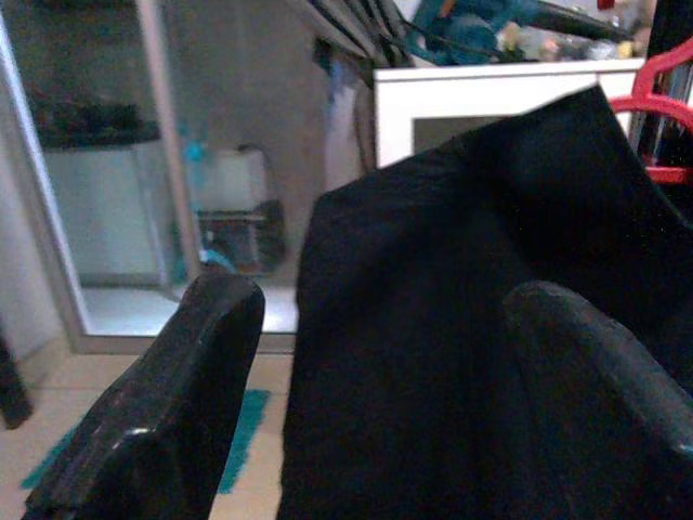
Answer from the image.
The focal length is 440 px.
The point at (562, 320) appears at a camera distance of 8.1 cm.
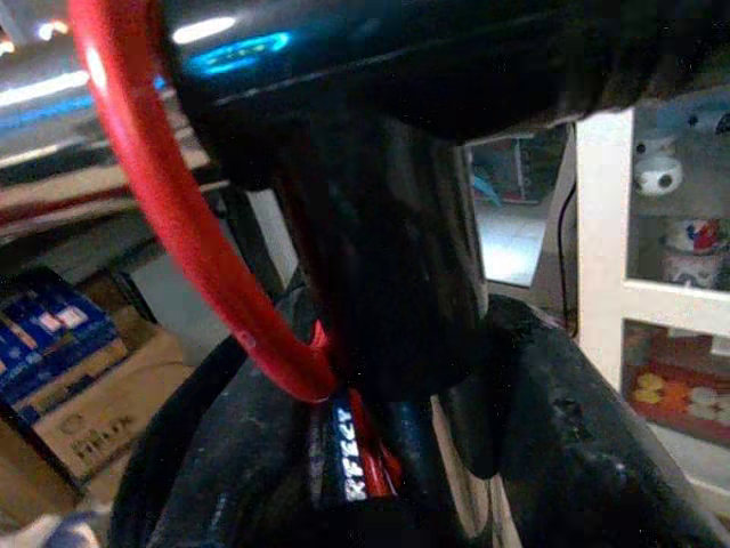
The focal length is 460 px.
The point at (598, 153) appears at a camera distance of 53.2 cm.
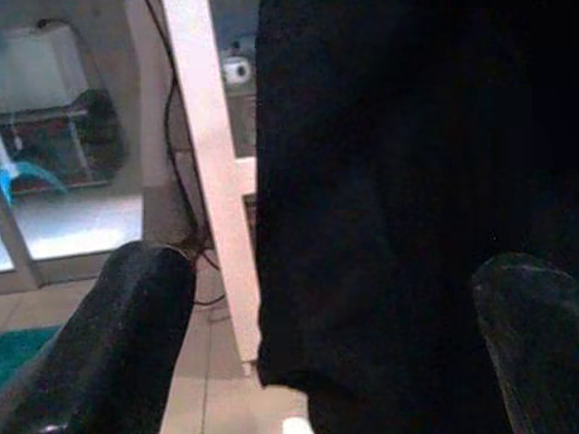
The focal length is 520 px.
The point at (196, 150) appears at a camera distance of 76.5 cm.
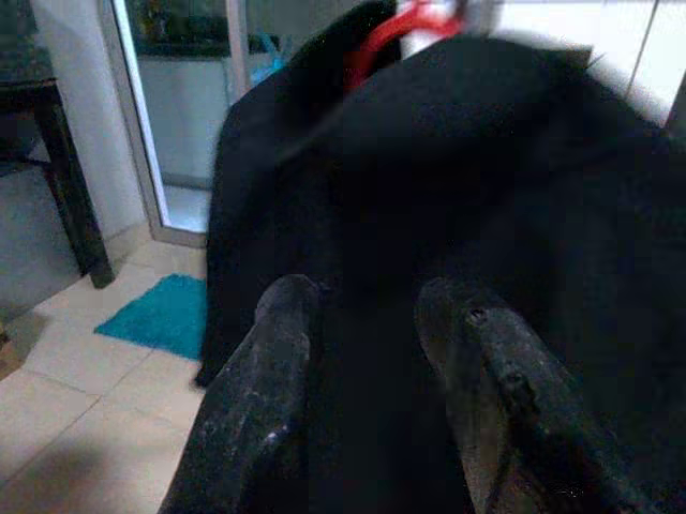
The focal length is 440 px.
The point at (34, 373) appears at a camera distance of 99.7 cm.
